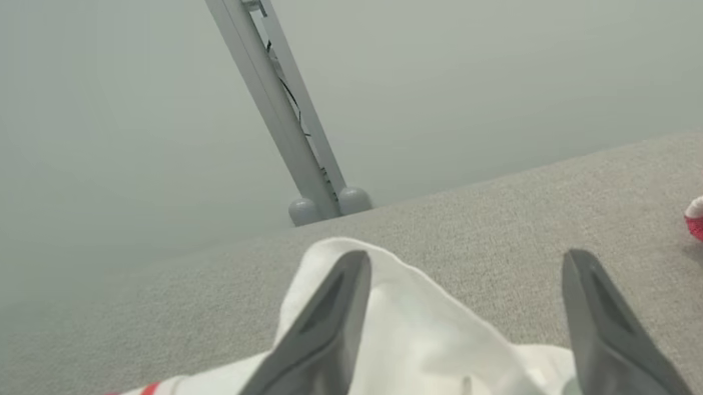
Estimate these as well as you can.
**I need the actual distance from point (168, 345) to point (246, 92), not the on-screen one. Tell me briefly.**
The distance of point (168, 345) from point (246, 92) is about 434 millimetres.

**What's the distance between point (168, 98) and point (258, 275)? Use a full sentence.**
The vector from point (168, 98) to point (258, 275) has a length of 426 millimetres.

**please estimate depth for point (258, 275)
Tell me briefly.**
Looking through the camera, point (258, 275) is about 313 millimetres away.

**Is point (168, 345) nearer to the camera than point (246, 92), or the other way round? Use a full sentence.**
Comparing point (246, 92) with point (168, 345), the nearer to the camera is point (168, 345).

**what is distance of point (361, 37) to the camera
Tell me briefly.**
Point (361, 37) appears at a camera distance of 596 millimetres.

**Give me the direct distance from point (361, 37) to point (235, 152). Tell me briefly.**
The distance from point (361, 37) to point (235, 152) is 228 millimetres.

**How far away from the viewer does point (235, 152) sit? Tell me briefly.**
The photo places point (235, 152) at a depth of 694 millimetres.

